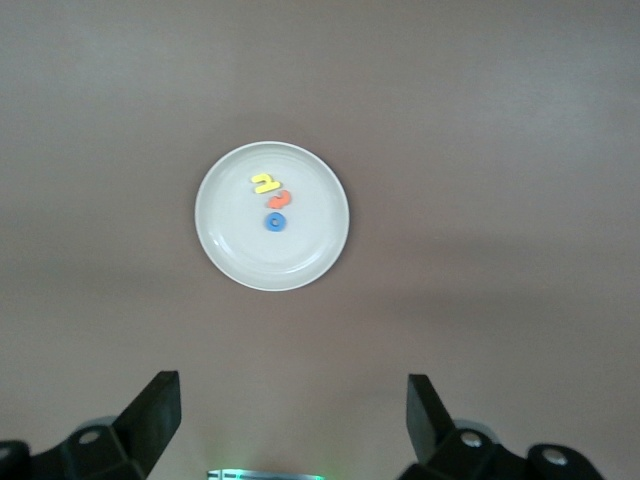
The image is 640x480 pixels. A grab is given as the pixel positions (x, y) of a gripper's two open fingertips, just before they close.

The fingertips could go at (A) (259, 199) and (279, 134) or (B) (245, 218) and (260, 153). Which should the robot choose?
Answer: A

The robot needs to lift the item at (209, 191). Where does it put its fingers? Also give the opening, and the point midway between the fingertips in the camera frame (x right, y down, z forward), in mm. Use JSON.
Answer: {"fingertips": [[237, 144], [267, 197]], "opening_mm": 78, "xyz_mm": [-92, -91, 507]}

